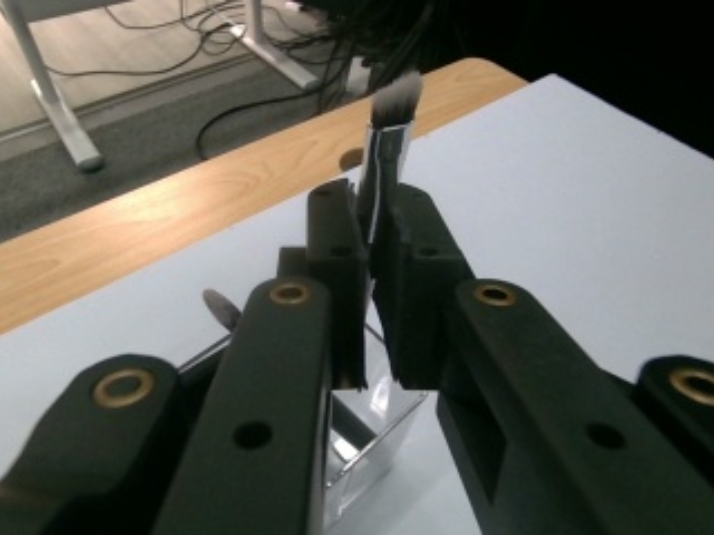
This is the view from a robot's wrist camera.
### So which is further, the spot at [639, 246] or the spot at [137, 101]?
the spot at [137, 101]

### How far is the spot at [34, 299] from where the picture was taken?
approximately 12 inches

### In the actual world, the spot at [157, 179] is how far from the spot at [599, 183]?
approximately 47 inches

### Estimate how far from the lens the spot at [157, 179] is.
approximately 52 inches

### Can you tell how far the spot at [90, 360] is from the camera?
approximately 11 inches

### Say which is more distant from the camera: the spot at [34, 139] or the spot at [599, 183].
the spot at [34, 139]

